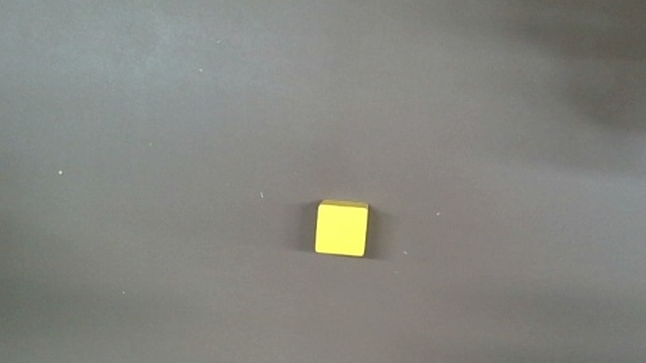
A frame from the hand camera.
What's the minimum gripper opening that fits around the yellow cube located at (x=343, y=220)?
49 millimeters

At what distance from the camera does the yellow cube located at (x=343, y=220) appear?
527 millimeters

